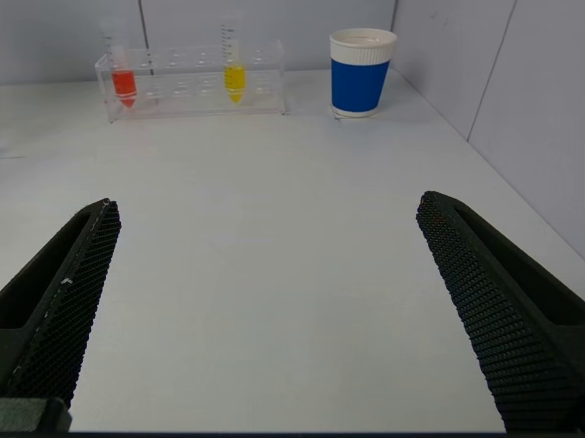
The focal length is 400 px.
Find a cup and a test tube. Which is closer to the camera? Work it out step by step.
Cup: at (361, 46), depth: about 43.9 cm
Test tube: at (228, 34), depth: about 48.4 cm
Comparison: 43.9 < 48.4
Closer: cup
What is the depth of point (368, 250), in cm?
31.0
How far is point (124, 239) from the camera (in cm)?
33.4
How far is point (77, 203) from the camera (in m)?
0.381
